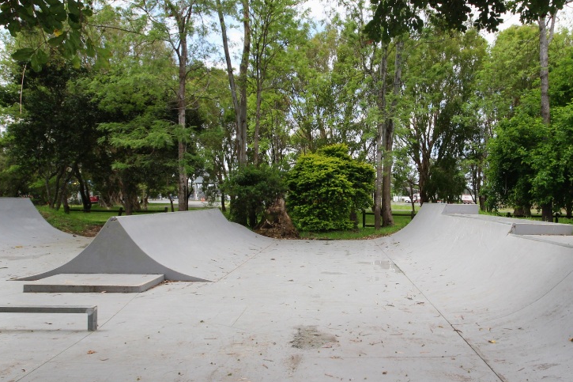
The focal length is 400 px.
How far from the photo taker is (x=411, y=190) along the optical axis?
101ft

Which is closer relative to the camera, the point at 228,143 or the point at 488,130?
the point at 488,130

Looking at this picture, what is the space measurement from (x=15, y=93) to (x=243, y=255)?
17.0 m

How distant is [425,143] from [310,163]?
15197mm

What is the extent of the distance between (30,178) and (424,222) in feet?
99.3

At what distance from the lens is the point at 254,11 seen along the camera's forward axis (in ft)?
56.5

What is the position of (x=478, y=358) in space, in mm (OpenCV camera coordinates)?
(1796, 1569, 3475)

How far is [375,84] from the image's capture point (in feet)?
60.6

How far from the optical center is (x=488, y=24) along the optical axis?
14.1ft

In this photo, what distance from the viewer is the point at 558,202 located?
12.4m

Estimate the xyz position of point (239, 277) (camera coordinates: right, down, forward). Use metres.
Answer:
(-0.86, 1.67, 7.78)

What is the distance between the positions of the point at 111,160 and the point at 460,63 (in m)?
21.9

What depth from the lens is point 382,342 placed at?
4029 millimetres

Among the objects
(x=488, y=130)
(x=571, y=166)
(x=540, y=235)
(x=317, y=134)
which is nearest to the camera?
(x=540, y=235)

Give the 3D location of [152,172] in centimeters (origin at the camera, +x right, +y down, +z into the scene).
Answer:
(-663, -92, 2138)

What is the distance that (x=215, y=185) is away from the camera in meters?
33.2

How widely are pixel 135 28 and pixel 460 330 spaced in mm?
15890

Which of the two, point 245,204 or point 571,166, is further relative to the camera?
point 245,204

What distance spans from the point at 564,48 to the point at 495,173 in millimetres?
7783

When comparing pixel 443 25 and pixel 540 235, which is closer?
pixel 443 25

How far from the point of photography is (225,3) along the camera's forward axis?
650 inches

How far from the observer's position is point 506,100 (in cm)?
1727

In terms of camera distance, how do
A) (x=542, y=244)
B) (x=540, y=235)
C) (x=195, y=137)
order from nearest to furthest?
(x=542, y=244), (x=540, y=235), (x=195, y=137)
